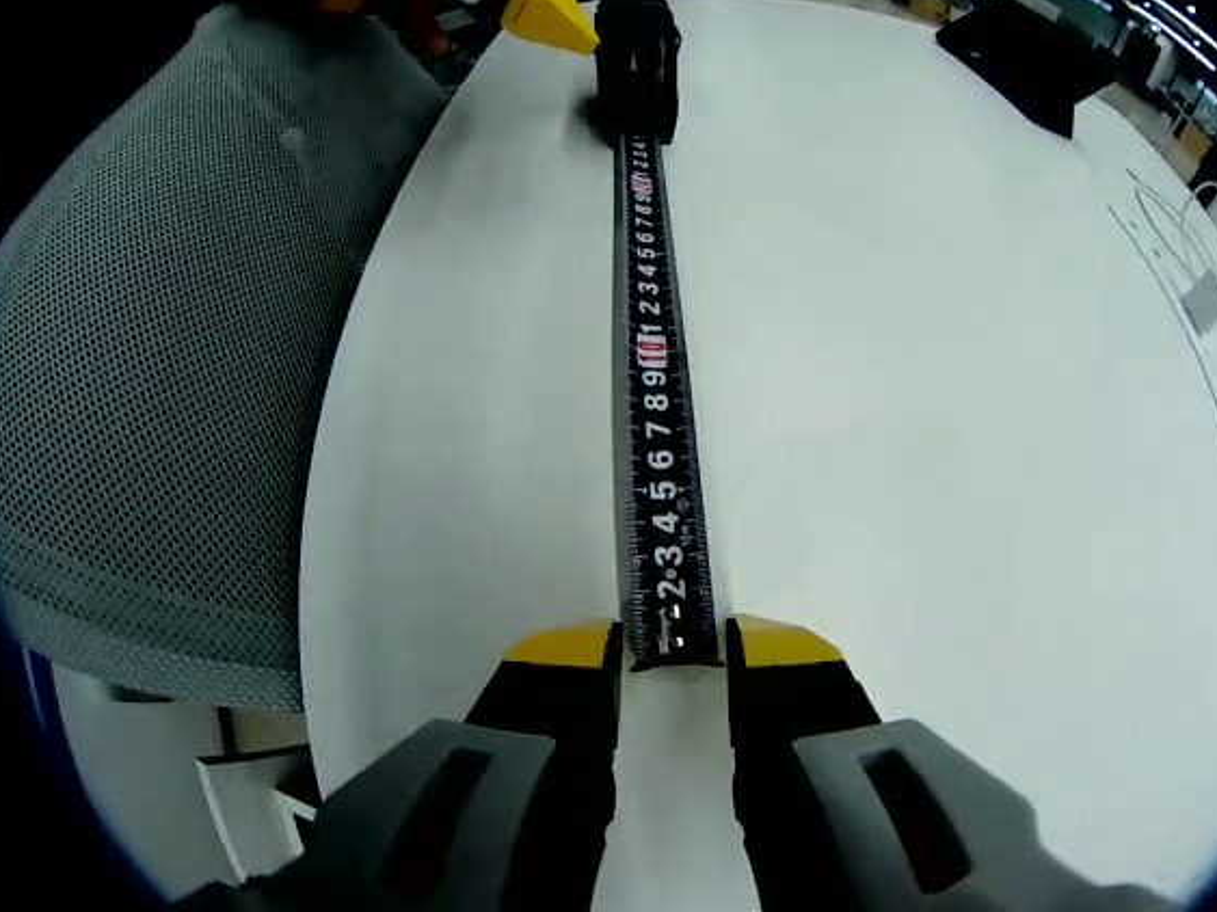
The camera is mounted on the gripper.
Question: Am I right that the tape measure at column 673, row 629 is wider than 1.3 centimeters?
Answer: yes

